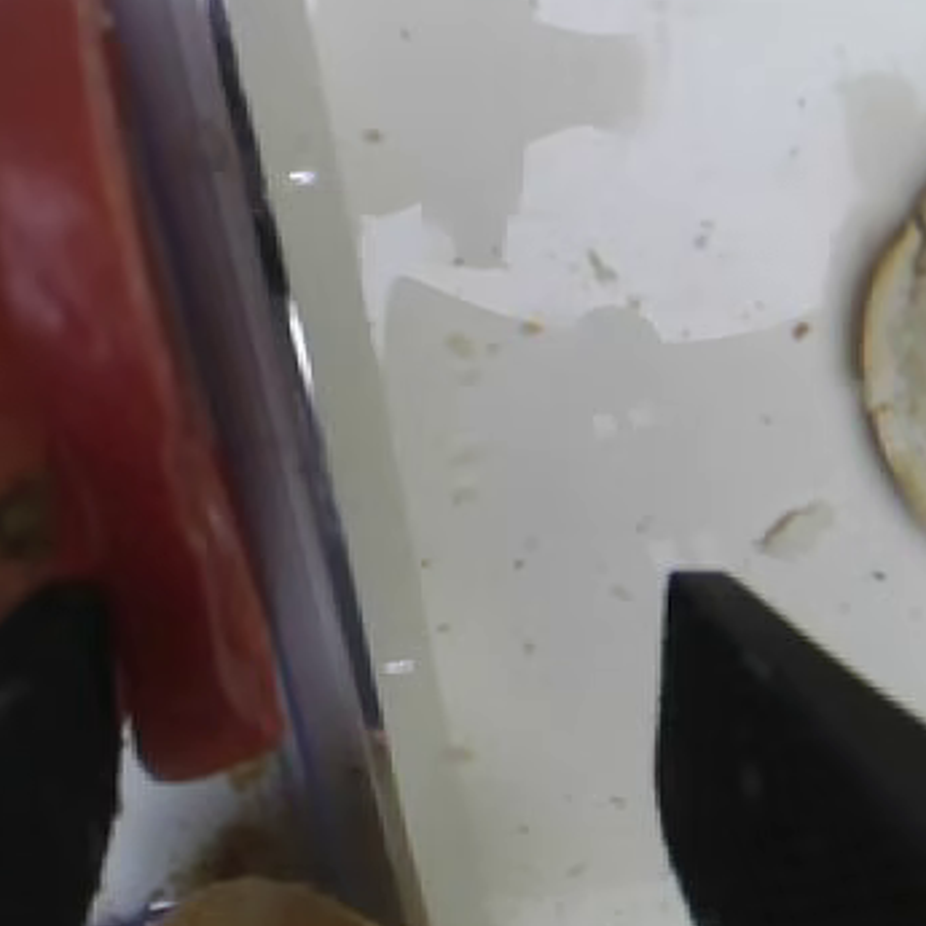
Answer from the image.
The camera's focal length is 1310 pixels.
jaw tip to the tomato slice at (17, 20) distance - 6.6 cm
